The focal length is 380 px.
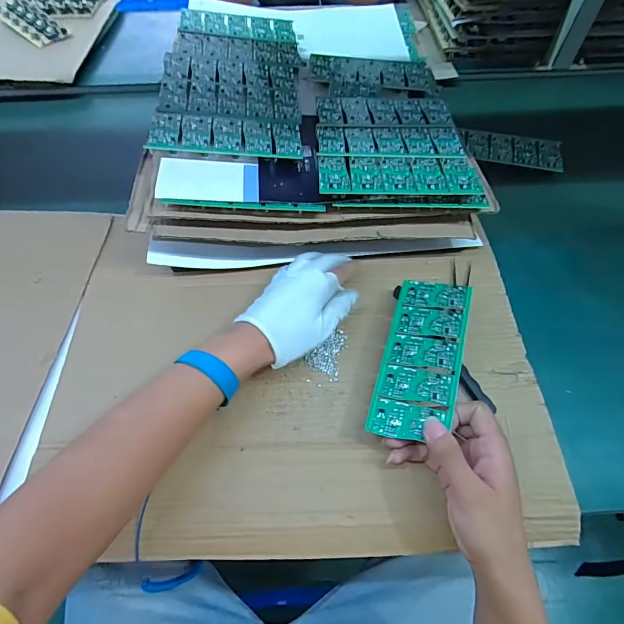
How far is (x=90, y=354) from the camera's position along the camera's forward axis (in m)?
0.426

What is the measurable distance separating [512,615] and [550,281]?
0.378 metres

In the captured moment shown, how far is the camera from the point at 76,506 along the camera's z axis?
0.259 metres

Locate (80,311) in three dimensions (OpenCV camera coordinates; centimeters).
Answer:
(-26.9, 0.0, 44.8)

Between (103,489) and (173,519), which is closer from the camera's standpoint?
(103,489)

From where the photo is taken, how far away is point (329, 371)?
1.358ft

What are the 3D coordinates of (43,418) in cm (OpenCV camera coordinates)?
(-27.2, 10.8, 39.1)

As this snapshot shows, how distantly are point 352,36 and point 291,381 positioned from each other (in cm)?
59.4

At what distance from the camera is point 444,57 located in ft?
2.453

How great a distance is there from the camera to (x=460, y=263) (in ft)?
1.578

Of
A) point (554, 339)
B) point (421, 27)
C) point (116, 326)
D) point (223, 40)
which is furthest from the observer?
point (421, 27)

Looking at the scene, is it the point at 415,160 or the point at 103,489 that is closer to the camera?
the point at 103,489

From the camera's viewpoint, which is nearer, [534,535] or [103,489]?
[103,489]

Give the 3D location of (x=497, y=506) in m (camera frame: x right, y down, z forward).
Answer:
(0.139, 0.146, 0.288)

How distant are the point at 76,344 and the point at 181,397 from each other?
0.602ft

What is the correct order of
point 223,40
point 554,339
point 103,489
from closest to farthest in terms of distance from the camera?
point 103,489 < point 554,339 < point 223,40

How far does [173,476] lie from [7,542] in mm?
137

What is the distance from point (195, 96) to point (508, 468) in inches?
21.17

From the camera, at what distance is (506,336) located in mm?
433

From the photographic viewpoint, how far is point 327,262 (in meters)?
0.424

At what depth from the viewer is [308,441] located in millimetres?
378

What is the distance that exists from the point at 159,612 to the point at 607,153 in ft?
2.865

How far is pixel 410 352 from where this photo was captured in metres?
0.386
